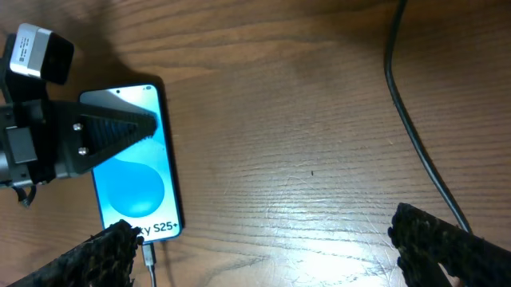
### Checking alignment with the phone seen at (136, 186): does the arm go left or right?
left

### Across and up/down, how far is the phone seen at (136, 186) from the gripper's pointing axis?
left: 4.6 in, down: 3.0 in

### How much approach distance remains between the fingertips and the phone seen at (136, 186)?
5.7 in

